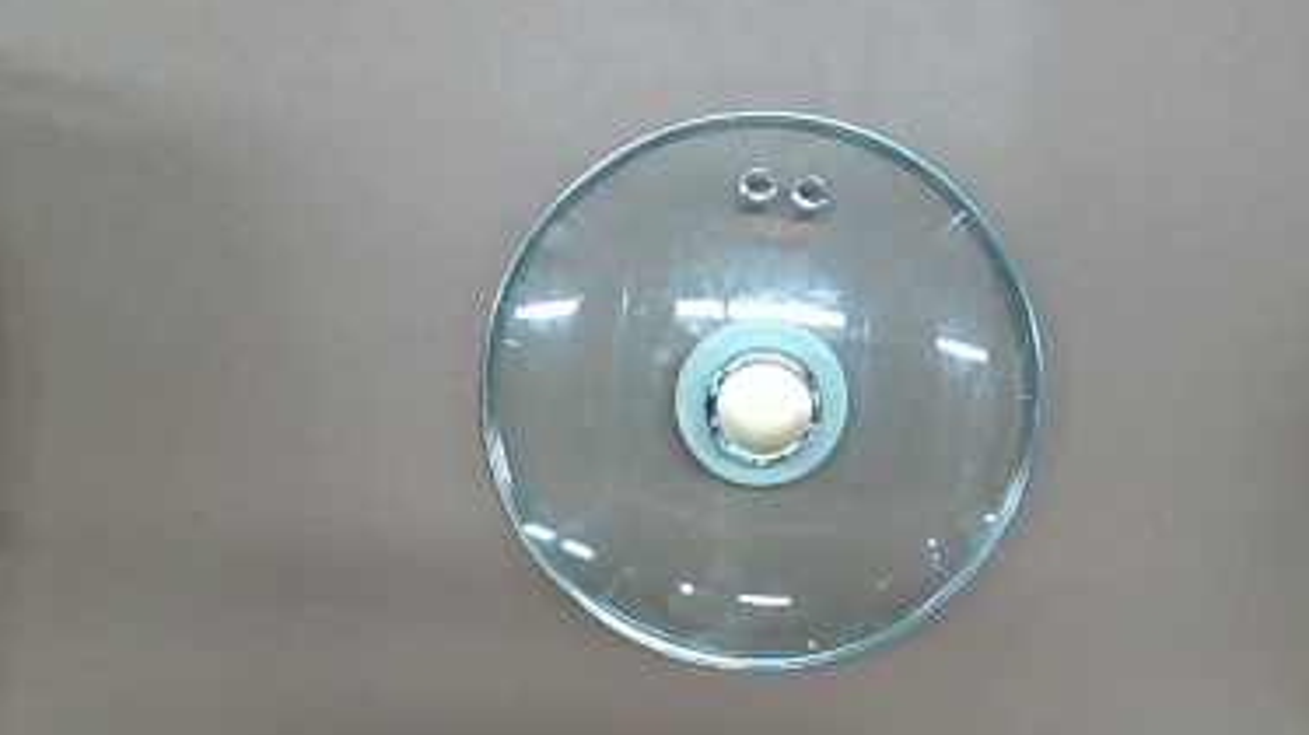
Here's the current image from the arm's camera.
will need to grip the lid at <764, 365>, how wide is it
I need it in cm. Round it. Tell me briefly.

I'd say 24 cm.

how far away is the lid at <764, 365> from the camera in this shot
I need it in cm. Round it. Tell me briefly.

Its depth is about 53 cm.

